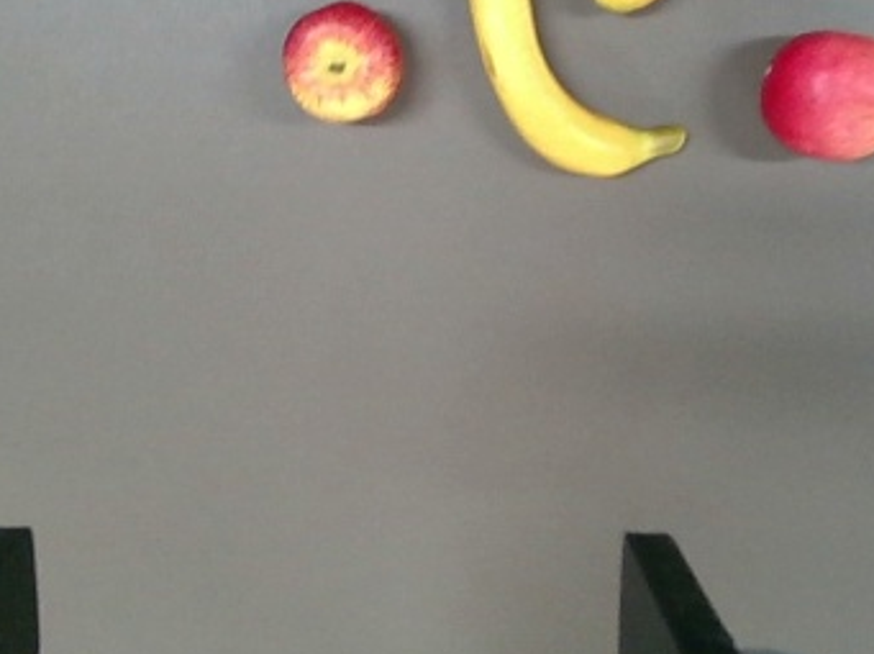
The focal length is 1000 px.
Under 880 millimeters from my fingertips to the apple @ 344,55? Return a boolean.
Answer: True
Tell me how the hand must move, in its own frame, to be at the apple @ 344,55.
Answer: 17 millimeters left; 114 millimeters up; 427 millimeters forward
